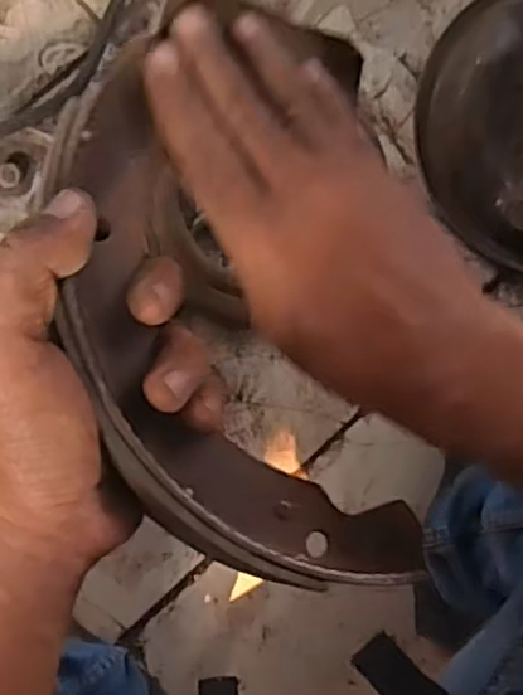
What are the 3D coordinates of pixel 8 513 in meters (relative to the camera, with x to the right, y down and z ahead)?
(-0.077, 0.050, 0.237)

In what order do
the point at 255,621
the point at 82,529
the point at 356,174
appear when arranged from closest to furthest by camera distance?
the point at 82,529
the point at 356,174
the point at 255,621

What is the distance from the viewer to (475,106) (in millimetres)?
705

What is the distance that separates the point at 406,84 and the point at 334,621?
0.489 m

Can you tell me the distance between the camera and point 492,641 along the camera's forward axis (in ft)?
1.350

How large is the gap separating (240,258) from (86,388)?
7.1 centimetres

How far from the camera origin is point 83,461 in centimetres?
24.4

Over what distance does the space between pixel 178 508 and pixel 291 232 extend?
0.099m

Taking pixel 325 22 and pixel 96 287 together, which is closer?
pixel 96 287

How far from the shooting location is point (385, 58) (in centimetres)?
74.3

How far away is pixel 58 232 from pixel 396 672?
29.2 cm

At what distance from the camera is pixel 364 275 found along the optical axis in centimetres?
26.7

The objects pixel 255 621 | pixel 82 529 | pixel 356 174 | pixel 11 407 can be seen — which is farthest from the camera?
pixel 255 621

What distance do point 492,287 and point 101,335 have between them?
0.548m

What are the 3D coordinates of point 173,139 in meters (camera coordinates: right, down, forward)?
(-0.032, -0.075, 0.287)

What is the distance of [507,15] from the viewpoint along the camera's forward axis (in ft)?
2.355

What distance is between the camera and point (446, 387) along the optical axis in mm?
271

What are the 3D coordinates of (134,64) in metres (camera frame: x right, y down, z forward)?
(-0.047, -0.104, 0.294)

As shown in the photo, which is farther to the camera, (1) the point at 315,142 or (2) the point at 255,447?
(2) the point at 255,447

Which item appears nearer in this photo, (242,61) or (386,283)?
(386,283)

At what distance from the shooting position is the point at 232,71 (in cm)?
29.7

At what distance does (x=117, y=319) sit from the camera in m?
0.275

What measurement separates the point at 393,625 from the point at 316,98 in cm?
52.0
